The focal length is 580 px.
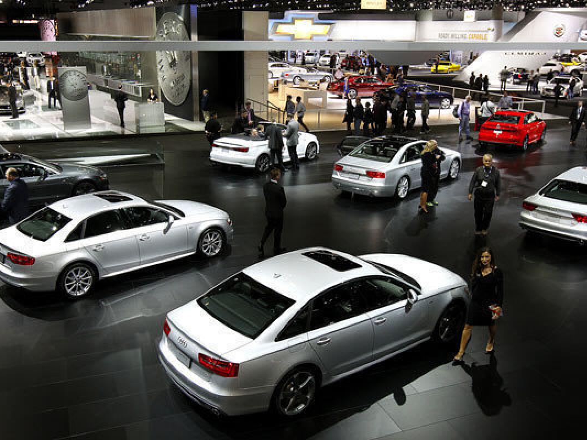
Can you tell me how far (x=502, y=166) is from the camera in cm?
1859

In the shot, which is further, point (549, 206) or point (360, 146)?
point (360, 146)

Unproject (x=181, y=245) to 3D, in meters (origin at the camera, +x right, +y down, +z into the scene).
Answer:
(-1.90, 0.43, 9.83)

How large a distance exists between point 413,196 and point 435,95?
1650cm

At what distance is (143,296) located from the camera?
29.4 ft

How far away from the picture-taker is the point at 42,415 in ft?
20.0

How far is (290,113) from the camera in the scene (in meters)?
22.0

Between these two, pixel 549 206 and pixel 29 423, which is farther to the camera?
pixel 549 206

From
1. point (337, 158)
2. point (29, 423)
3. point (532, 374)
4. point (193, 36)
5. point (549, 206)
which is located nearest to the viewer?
point (29, 423)

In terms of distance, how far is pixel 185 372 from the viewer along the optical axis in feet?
19.4

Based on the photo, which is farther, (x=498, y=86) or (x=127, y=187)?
(x=498, y=86)

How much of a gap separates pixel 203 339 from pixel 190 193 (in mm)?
9137

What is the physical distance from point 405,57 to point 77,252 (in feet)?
131

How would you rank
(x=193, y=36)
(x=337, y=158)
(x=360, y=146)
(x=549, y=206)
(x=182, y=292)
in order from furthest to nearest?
(x=193, y=36) > (x=337, y=158) > (x=360, y=146) > (x=549, y=206) > (x=182, y=292)

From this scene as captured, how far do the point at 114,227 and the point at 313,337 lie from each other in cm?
443

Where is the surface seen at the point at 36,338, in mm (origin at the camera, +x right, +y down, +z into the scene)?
(-3412, 1571, 7679)

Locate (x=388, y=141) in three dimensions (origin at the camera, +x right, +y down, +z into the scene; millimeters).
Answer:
(2389, -1968, 14558)

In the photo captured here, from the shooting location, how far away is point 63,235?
8581 mm

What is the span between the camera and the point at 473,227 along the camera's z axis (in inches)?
499

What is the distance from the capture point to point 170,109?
87.3 feet

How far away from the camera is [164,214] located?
31.9 feet

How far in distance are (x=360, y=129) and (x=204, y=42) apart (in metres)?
9.43

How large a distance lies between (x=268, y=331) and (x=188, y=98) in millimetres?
20640
